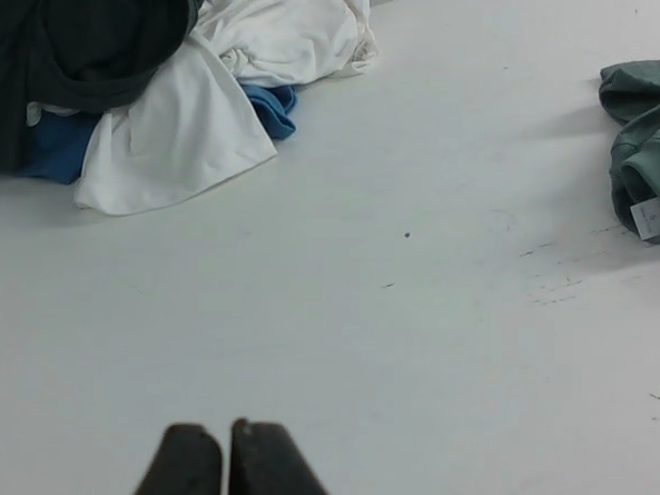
Pixel (147,352) sits 57 centimeters from the camera.
Pixel (621,46) sits deeper in the scene than pixel (391,393), by 23 centimeters.
Along the camera's viewing axis, pixel (456,154) is 67 centimeters out.
In camera coordinates, pixel (322,25) has a depth of 77 centimeters.
The camera sees pixel (568,291) at a depth of 55 centimeters.
Judging by eye, pixel (230,207) is 67 centimeters from the camera.
The direct distance between pixel (568,291) and pixel (391,393) works out to 11 centimeters.
The actual distance between pixel (147,352) and pixel (230,207) is close to 14 centimeters.
